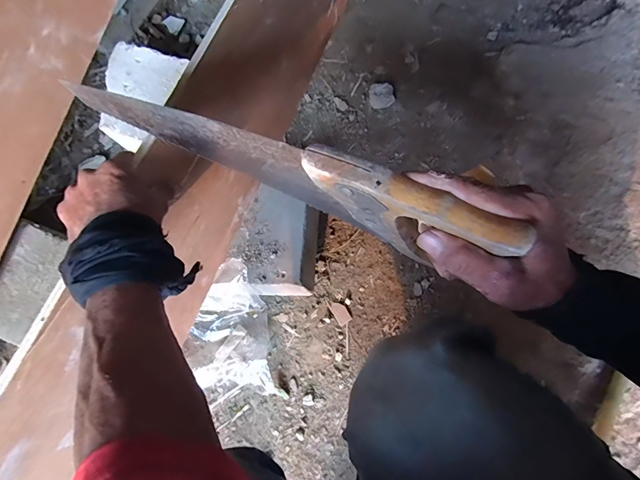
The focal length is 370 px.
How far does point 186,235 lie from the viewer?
1.701 ft

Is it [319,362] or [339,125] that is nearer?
[319,362]

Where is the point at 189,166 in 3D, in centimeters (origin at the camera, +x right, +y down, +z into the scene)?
(-16.7, -9.5, 47.5)

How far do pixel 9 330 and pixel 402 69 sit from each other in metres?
0.913

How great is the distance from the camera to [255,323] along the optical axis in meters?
0.709

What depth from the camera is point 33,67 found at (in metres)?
0.668

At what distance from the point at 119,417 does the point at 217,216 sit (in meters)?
0.374

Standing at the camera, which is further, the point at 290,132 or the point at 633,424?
the point at 290,132

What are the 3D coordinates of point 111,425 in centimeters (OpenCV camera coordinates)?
(-12.8, 11.4, 22.7)

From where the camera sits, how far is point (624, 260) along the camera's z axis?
0.579 metres

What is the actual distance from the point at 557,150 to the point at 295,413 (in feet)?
2.163

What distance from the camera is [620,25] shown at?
690mm

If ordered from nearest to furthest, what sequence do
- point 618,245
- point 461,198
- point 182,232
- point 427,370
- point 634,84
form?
1. point 427,370
2. point 461,198
3. point 182,232
4. point 618,245
5. point 634,84

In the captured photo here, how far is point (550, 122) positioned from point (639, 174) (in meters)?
0.169

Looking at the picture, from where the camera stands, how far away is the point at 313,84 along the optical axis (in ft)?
2.705

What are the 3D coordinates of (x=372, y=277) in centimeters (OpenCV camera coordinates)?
(10.1, 7.2, 69.4)

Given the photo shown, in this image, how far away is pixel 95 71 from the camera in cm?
90.9

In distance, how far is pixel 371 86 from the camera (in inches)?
30.75

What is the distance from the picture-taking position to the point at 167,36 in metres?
0.907

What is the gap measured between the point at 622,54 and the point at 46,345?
99.9 centimetres

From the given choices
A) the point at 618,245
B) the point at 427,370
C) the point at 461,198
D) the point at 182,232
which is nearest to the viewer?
the point at 427,370

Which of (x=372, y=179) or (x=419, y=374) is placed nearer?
(x=419, y=374)

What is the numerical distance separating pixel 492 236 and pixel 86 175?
0.371m
